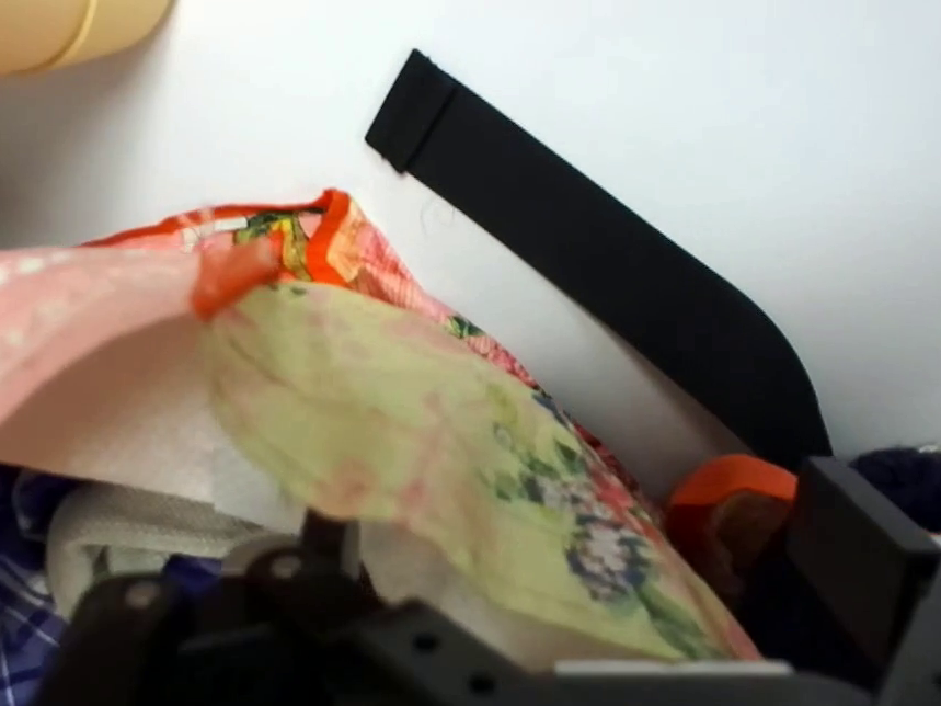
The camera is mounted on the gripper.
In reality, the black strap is 4 cm wide.
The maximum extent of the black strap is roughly 20 cm.
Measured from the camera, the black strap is 29 cm away.
